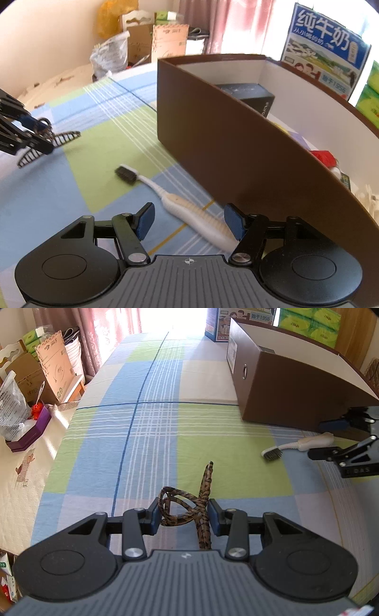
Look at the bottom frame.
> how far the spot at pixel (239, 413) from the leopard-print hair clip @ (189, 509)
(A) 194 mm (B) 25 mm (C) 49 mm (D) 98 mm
(A) 194 mm
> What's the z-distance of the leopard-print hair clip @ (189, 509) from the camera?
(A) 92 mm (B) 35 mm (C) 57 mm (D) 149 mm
(D) 149 mm
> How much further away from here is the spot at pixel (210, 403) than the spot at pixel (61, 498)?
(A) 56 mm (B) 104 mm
(B) 104 mm
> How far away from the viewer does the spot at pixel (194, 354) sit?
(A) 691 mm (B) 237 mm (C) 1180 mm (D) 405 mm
(D) 405 mm
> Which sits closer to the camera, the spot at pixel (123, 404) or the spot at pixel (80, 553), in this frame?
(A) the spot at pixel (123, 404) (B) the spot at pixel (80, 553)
(B) the spot at pixel (80, 553)
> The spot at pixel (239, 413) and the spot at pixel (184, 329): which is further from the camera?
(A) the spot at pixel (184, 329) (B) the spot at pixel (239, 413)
(A) the spot at pixel (184, 329)
